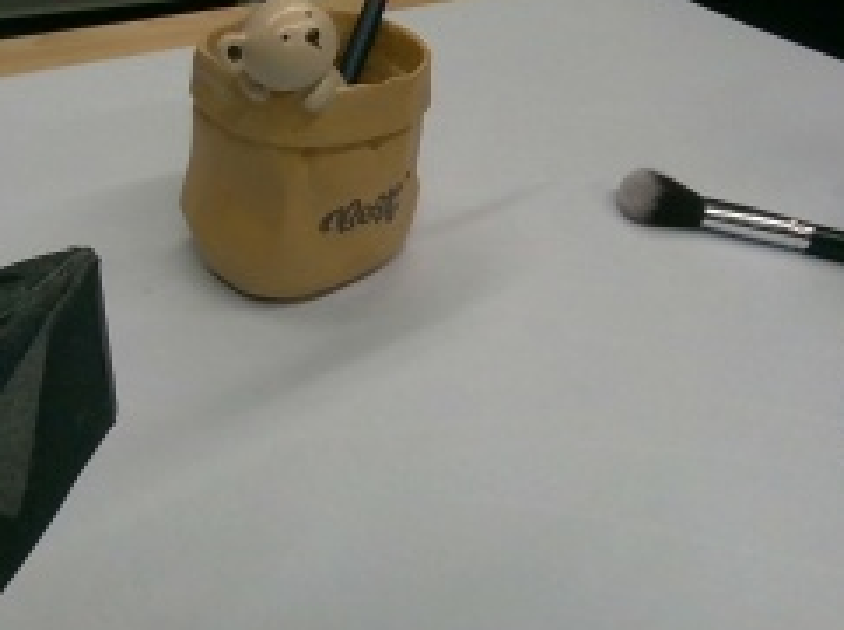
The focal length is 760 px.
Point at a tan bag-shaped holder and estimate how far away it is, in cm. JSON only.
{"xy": [302, 180], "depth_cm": 23.4}
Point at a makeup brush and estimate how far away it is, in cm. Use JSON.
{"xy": [656, 201], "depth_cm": 32.4}
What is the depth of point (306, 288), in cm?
25.7
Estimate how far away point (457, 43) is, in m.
0.481
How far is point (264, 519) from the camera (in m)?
0.193
